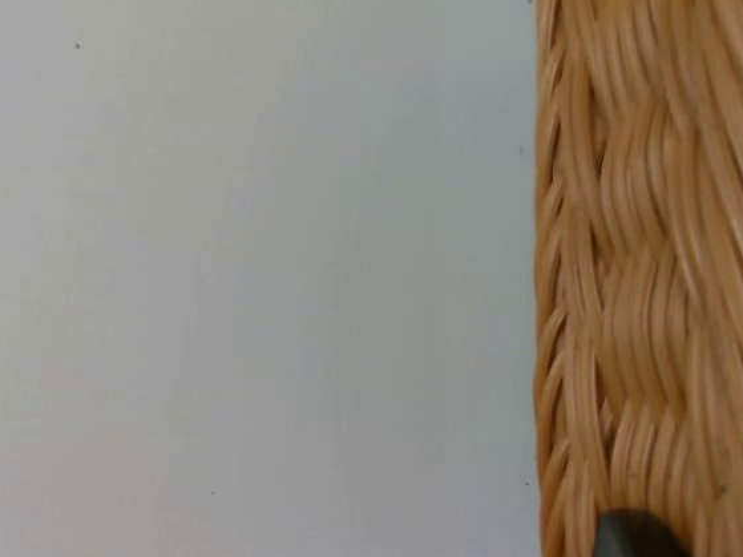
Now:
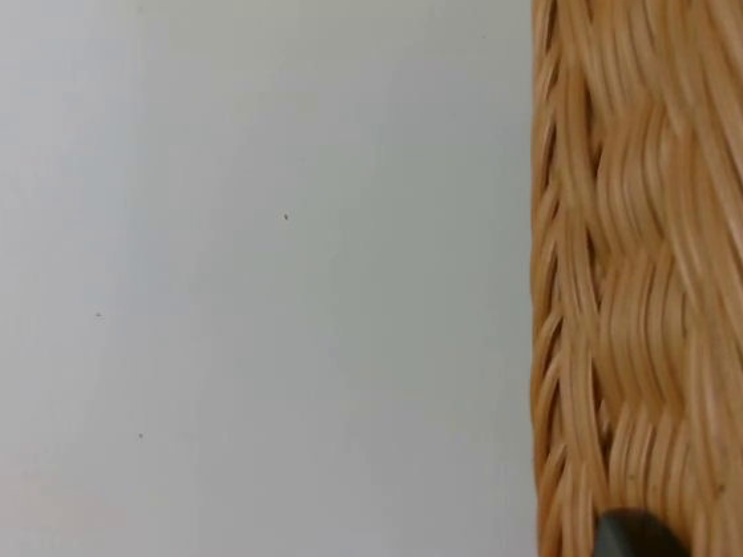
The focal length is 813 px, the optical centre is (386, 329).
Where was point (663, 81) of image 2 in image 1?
moved
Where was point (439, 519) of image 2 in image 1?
[235, 339]
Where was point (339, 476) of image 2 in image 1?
[139, 298]
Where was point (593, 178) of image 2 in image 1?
moved
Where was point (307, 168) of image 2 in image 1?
[104, 15]
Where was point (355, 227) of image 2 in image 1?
[152, 74]
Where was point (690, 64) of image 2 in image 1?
moved
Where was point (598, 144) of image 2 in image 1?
moved
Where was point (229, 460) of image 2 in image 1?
[28, 278]
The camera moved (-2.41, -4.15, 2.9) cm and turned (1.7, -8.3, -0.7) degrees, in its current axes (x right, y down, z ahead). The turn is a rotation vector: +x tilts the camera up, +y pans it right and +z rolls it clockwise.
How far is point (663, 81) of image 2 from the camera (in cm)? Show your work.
Same point in image 1: it moved, so can't triangulate
Estimated depth ≈ 10.9 cm
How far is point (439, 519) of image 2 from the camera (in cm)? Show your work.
Same point in image 1: (235, 339)
Lens distortion: small
Without the rotation = (235, 339) rotated by (-1.7, 8.3, 0.7) degrees = (354, 362)
Shift in y = 362 - 519 = -157 px
Pixels from centre = 362 - 329 = 33 px
Depth = (focal length · move down - pixels from centre · move ahead) / shift = (813 · (-4.15) - 33 · 2.9) / (-157) = (-3373.95 - 95.7) / (-157) = -3469.65 / (-157) = 22.1 cm
